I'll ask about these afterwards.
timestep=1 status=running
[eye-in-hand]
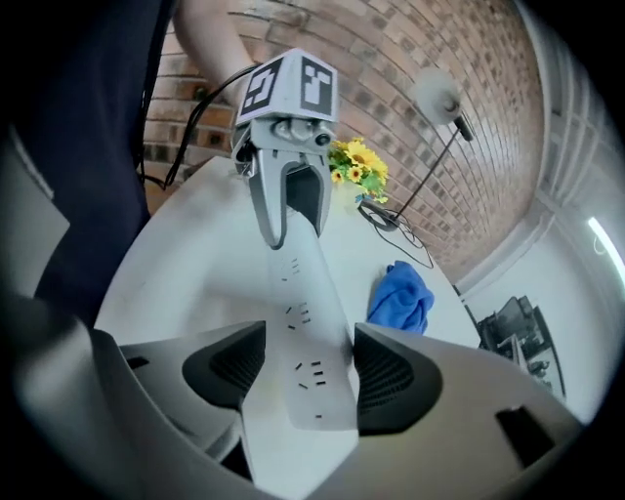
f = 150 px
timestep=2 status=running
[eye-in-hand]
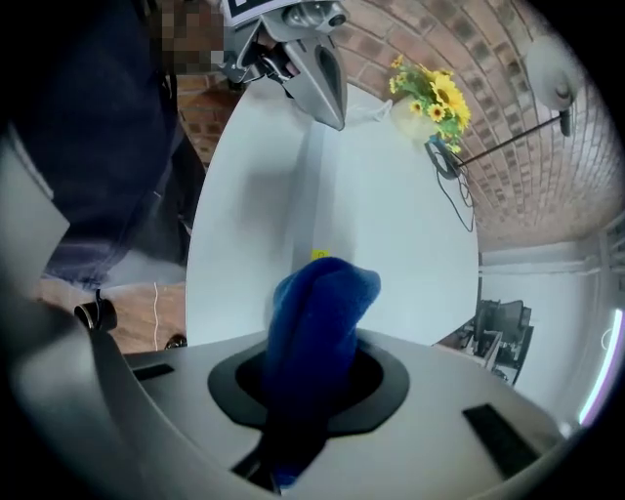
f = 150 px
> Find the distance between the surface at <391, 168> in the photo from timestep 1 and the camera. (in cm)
Close to 45.4cm.
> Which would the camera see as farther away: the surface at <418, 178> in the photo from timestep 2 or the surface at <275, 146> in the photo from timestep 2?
The surface at <418, 178> in the photo from timestep 2 is more distant.
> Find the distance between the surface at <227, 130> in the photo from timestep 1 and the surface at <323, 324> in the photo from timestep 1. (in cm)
~46.5cm
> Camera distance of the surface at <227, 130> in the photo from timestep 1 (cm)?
Its depth is about 28.9cm.
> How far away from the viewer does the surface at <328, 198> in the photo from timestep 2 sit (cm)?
It's 18.3cm away.
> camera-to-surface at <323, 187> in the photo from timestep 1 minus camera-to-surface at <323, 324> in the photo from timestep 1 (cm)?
By about 9.2cm.
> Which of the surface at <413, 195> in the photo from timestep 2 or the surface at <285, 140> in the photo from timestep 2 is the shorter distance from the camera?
The surface at <285, 140> in the photo from timestep 2 is nearer the lens.
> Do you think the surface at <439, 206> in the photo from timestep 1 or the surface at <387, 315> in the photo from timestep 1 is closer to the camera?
The closer one is the surface at <387, 315> in the photo from timestep 1.
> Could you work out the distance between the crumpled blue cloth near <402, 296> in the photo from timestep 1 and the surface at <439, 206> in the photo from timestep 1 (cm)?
Around 79.5cm, point to point.
